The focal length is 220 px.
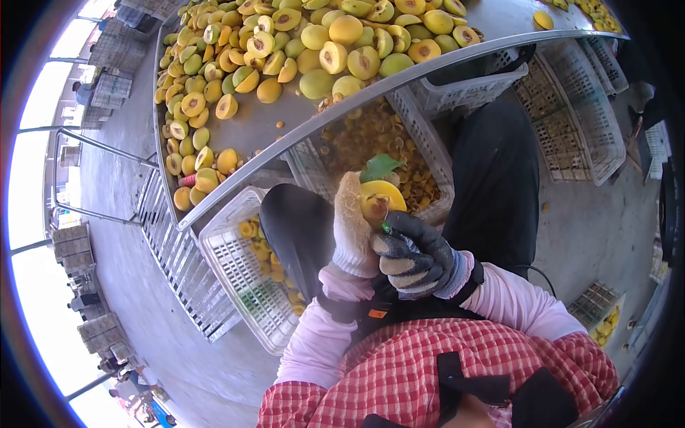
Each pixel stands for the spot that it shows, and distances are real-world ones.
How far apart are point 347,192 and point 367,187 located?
2.5 centimetres

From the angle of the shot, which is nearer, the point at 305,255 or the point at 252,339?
the point at 305,255

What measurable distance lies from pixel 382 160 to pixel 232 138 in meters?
0.357

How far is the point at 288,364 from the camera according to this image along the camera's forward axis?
0.269 meters

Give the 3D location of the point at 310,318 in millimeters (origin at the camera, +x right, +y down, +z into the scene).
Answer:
(-49, 155, 295)

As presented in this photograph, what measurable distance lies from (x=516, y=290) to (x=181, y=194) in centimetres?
69.4

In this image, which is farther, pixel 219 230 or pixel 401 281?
pixel 219 230

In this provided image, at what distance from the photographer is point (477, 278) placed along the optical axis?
0.797ft

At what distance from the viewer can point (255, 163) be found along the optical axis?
0.360 meters

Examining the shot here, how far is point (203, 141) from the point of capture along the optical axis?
0.447m

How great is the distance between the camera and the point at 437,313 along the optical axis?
0.915ft

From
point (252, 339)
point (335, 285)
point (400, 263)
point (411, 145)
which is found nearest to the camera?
point (400, 263)

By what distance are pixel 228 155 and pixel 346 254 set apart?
34.0 cm

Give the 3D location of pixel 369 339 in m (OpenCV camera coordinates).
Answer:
(0.041, 0.207, 0.314)

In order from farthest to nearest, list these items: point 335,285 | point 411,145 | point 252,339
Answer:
point 252,339, point 411,145, point 335,285

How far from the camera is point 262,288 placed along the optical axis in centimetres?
80.7

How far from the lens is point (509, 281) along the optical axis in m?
0.240

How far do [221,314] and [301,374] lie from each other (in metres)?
0.810

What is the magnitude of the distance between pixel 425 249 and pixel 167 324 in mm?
2289

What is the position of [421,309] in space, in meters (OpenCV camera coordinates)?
(0.116, 0.144, 0.290)

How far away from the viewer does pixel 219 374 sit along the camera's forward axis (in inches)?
46.43

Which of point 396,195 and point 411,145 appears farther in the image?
point 411,145

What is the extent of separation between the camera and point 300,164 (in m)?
0.563
